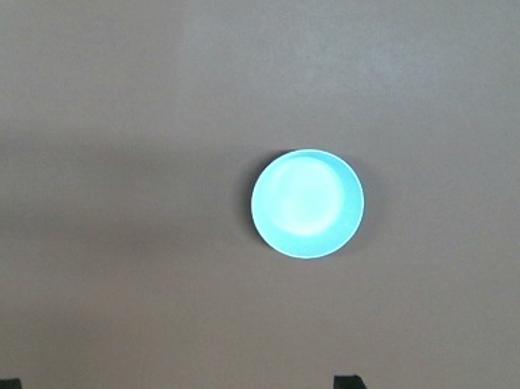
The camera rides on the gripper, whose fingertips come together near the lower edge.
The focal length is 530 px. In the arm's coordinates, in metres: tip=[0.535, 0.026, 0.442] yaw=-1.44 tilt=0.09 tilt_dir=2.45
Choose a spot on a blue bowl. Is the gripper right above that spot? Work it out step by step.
Blue bowl: pixel (308, 195)
Spot straight below the gripper: (226, 177)
Error right in the picture ≈ 0.091 m
Error up in the picture ≈ -0.019 m
Picture right, in the arm's axes = (cos(yaw), sin(yaw)) = (cos(-1.44), sin(-1.44)) = (0.130, -0.991)
Picture up, in the arm's axes = (-sin(yaw), cos(yaw)) = (0.991, 0.130)
Move = error right · picture right + error up · picture up = 0.091 · (0.130, -0.991) + (-0.019) · (0.991, 0.130) = (-0.007, -0.093) m
Goal = tip + move = (0.535, 0.026) + (-0.007, -0.093) = (0.528, -0.067) m
Distance to move = √((-0.007)² + (-0.093)²) = 0.093 m
Lined up (within 0.02 m)? 0.093 ≥ 0.02, so no
